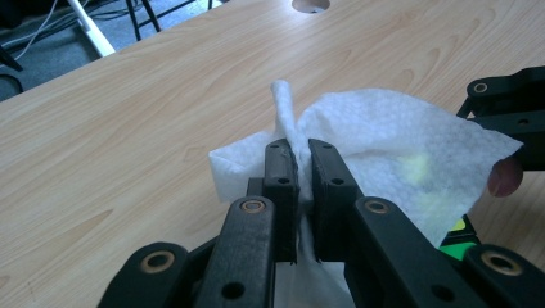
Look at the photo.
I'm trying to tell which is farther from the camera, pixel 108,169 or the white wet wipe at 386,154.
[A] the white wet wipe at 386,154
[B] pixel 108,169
B
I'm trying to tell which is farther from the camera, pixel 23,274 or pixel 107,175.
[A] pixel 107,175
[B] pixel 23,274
A
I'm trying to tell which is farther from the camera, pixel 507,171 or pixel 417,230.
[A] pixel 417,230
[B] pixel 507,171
B
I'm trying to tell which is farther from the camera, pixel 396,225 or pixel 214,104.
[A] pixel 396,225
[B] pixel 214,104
B
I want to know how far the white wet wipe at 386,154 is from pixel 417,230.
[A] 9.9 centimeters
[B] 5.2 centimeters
B
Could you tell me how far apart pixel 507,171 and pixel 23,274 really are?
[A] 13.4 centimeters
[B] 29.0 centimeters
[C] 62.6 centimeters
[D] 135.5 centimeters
B
